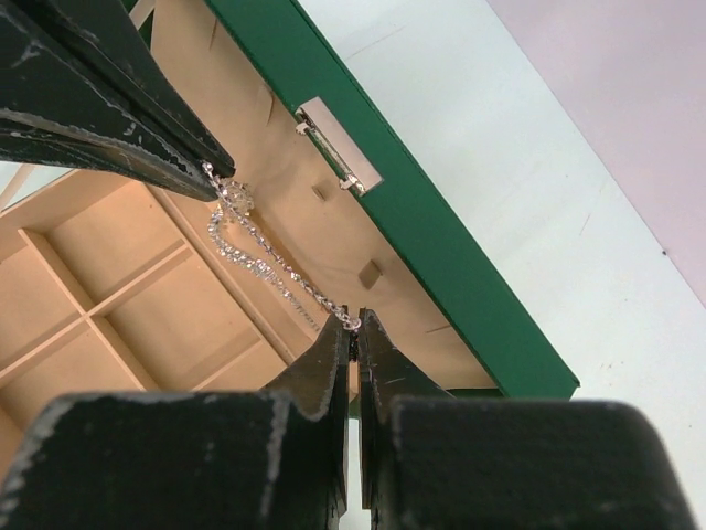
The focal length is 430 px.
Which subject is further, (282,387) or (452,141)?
(452,141)

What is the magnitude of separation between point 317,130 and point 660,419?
1.505ft

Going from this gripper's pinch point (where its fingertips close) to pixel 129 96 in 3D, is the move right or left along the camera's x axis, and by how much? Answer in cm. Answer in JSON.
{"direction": "left", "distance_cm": 4.9}

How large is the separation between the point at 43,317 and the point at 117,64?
0.279 meters

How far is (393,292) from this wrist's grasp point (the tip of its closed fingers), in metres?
0.044

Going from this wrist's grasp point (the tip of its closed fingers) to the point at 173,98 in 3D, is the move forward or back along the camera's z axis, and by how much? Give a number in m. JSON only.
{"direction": "back", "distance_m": 0.045}

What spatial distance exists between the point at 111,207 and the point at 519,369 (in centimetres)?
30.0

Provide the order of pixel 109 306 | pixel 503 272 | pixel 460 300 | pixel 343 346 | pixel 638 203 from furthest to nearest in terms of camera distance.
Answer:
pixel 638 203
pixel 503 272
pixel 109 306
pixel 460 300
pixel 343 346

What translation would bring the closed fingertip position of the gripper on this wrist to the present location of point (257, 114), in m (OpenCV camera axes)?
(-0.041, -0.082, 0.033)

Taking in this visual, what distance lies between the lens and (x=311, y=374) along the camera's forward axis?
0.088 meters

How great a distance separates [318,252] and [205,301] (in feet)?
0.481

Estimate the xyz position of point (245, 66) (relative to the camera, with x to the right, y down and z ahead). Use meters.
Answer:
(-0.044, -0.079, 0.169)

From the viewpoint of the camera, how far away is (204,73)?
194 mm

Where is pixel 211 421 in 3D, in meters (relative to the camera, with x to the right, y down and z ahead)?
(-0.011, 0.012, 0.033)

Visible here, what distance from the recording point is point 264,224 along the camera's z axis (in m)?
0.239

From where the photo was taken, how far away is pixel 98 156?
117 mm

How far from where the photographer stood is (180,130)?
10.9cm

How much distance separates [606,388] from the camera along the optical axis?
405 millimetres

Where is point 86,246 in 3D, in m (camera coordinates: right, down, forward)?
(-0.195, -0.015, 0.308)

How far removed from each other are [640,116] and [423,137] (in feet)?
0.628

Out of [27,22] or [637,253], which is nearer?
[27,22]

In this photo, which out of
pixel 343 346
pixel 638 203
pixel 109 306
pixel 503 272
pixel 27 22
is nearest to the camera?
pixel 27 22

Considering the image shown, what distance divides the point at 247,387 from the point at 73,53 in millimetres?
276

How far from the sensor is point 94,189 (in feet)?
0.964

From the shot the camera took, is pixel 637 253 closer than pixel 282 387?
No

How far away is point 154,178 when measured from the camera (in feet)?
0.408

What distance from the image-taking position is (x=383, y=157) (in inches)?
5.52
